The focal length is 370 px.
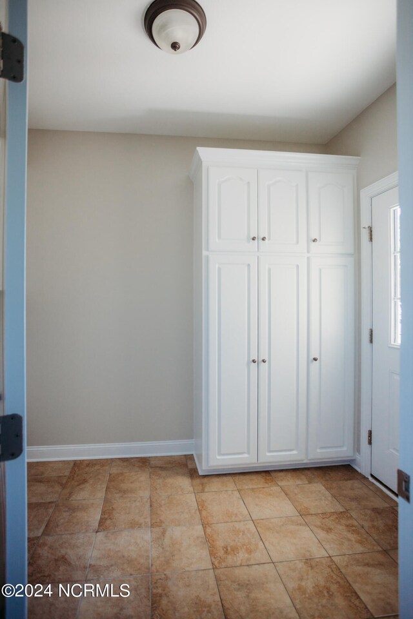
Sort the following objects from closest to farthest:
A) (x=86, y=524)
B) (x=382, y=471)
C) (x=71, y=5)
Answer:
(x=71, y=5) < (x=86, y=524) < (x=382, y=471)

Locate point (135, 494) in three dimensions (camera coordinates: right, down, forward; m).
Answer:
(-0.48, 1.26, 2.54)

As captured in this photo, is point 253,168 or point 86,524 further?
point 253,168

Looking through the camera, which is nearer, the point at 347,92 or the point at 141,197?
the point at 347,92

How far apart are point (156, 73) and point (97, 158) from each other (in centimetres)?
99

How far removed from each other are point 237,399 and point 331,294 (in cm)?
108

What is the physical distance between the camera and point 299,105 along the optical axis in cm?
272

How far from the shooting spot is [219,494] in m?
2.54

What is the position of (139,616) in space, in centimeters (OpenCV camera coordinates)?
(-28, 128, 156)

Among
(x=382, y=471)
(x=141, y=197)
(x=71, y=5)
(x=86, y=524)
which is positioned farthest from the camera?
(x=141, y=197)

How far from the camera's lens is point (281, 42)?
2.06 m

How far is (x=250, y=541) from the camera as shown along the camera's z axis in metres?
2.04

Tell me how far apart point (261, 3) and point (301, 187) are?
4.15 ft

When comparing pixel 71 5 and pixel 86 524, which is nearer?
pixel 71 5

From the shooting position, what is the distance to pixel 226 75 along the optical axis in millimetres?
2357

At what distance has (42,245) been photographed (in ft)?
9.97

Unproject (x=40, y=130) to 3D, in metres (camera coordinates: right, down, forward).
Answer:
(-1.35, -1.46, 3.04)

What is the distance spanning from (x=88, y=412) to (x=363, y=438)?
220 cm

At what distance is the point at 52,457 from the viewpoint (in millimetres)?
3080

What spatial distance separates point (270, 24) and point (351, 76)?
735 millimetres

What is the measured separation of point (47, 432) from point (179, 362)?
122 cm

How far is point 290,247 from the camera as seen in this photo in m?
2.81

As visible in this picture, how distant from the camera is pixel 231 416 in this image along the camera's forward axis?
277 cm
